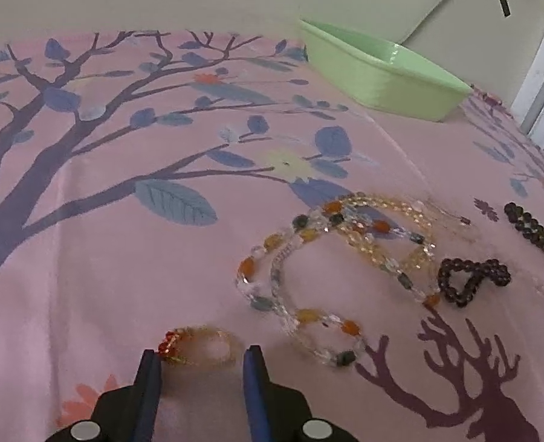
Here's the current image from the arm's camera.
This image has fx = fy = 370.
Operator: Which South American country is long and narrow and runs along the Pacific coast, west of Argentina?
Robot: Chile
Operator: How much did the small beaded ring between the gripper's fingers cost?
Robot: The photo can't tell us its price.
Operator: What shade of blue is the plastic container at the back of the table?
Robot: It's not blue; it's pale green.
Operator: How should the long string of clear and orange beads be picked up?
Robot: Gently, without snagging or pulling the strand.
Operator: If I'm looking through this camera, how far away is the green tray at <385, 76>? (in meters) Round it. Use a full sentence.
Robot: As far as I can tell, the green tray at <385, 76> is 0.32 meters from the camera.
Operator: At what distance from the camera does the surface at <196, 244> appear? (in meters) Round it. Use a full sentence.
Robot: From where the picture was taken, the surface at <196, 244> is about 0.17 meters away.
